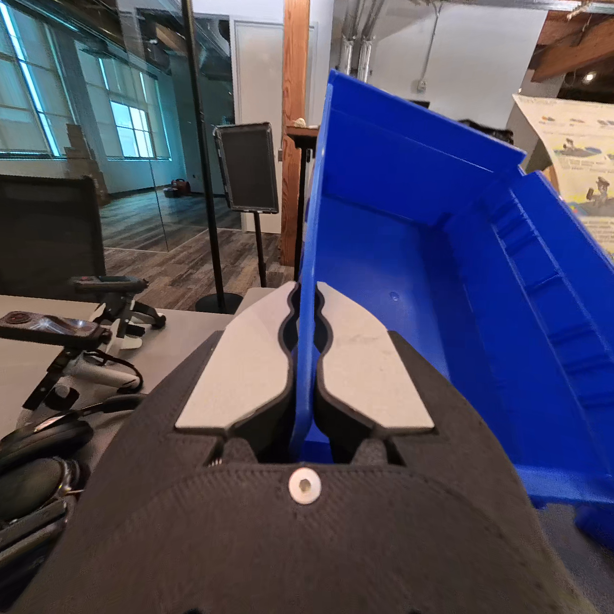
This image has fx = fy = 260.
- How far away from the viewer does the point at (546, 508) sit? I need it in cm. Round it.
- 30 cm
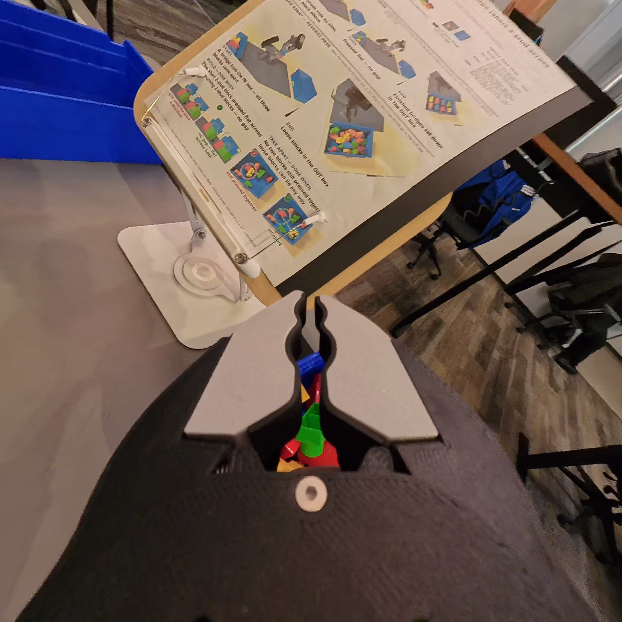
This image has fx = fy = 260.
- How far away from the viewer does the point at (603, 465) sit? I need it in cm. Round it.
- 257 cm
